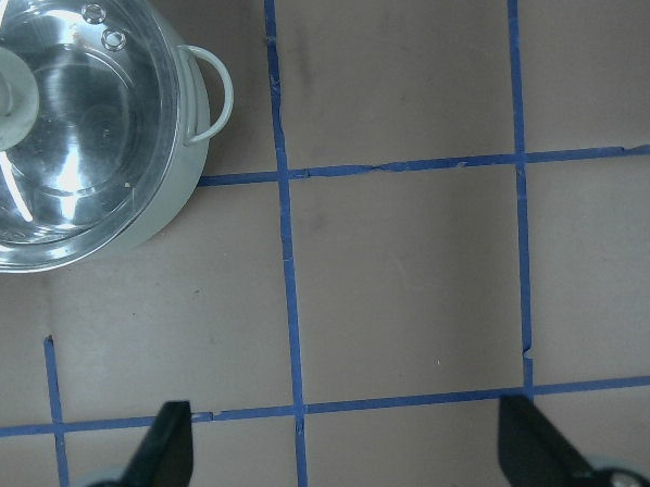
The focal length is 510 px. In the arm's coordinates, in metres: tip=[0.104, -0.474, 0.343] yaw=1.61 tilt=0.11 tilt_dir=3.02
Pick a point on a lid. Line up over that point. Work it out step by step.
Lid: at (66, 85)
Going straight down, the gripper lands at: (311, 285)
Gap right in the image ~ -0.195 m
Gap up in the image ~ 0.175 m
Image right, in the arm's axes = (cos(yaw), sin(yaw)) = (cos(1.61), sin(1.61)) = (-0.039, 0.999)
Image up, in the arm's axes = (-sin(yaw), cos(yaw)) = (-0.999, -0.039)
Move = gap right * image right + gap up * image up = -0.195 * (-0.039, 0.999) + 0.175 * (-0.999, -0.039) = (-0.167, -0.202) m
New position = tip + move = (0.104, -0.474) + (-0.167, -0.202) = (-0.063, -0.676) m
Length of the move = sqrt((-0.167)**2 + (-0.202)**2) = 0.262 m
Lined up before the move (within 0.02 m)? 0.262 >= 0.02, so no
